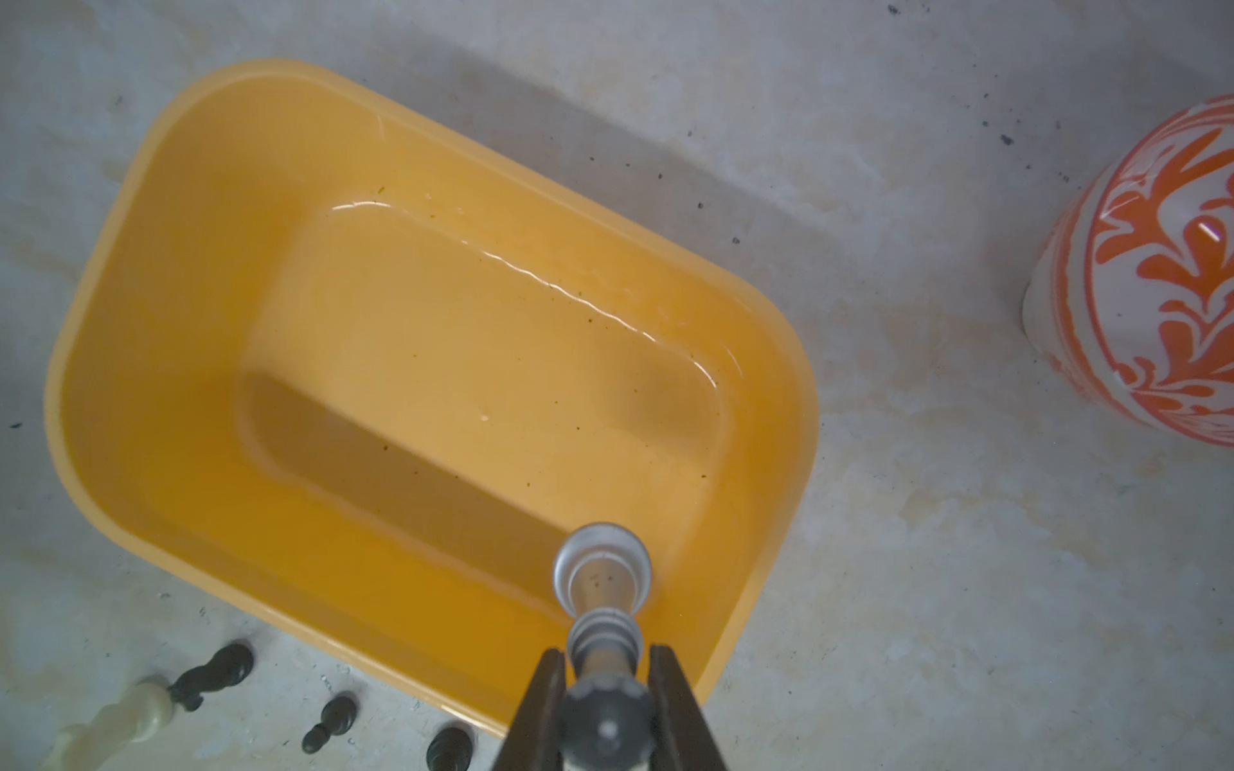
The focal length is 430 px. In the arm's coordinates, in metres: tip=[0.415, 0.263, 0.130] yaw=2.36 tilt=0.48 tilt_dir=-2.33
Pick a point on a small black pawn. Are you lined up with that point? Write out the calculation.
Small black pawn: at (340, 710)
Going straight down, the gripper lands at: (612, 649)
Offset right in the image ≈ -0.130 m
Offset up in the image ≈ -0.086 m
Image right, in the arm's axes = (cos(yaw), sin(yaw)) = (cos(2.36), sin(2.36)) = (-0.710, 0.704)
Image up, in the arm's axes = (-sin(yaw), cos(yaw)) = (-0.704, -0.710)
Move = offset right × image right + offset up × image up = -0.130 × (-0.710, 0.704) + (-0.086) × (-0.704, -0.710) = (0.153, -0.030) m
New position = tip + move = (0.415, 0.263) + (0.153, -0.030) = (0.568, 0.233) m
Length of the move = √(0.153² + (-0.030)²) = 0.156 m
Lined up (within 0.02 m)? 0.156 ≥ 0.02, so no
